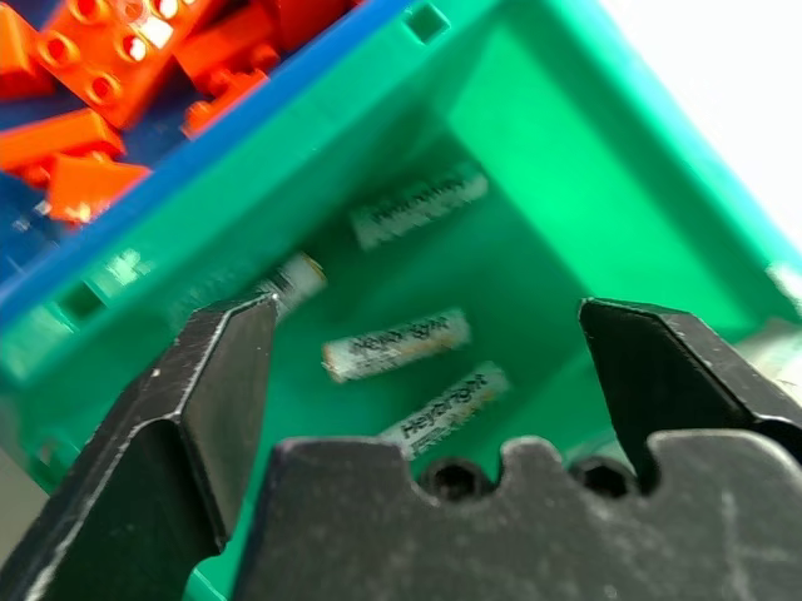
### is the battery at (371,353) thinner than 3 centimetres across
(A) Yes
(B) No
(A) Yes

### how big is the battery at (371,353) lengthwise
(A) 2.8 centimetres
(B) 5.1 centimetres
(B) 5.1 centimetres

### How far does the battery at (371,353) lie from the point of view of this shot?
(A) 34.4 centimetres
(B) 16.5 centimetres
(B) 16.5 centimetres

